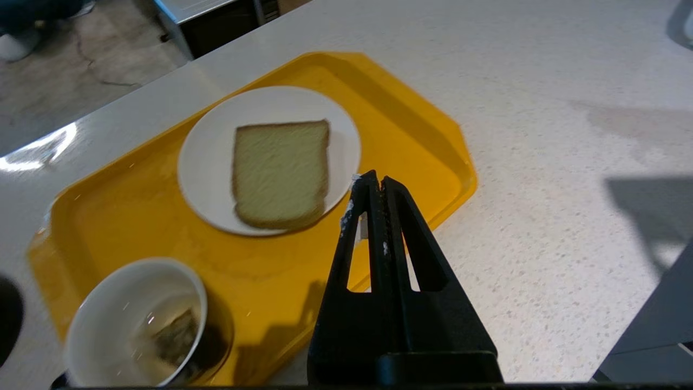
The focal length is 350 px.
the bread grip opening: 4.0 in
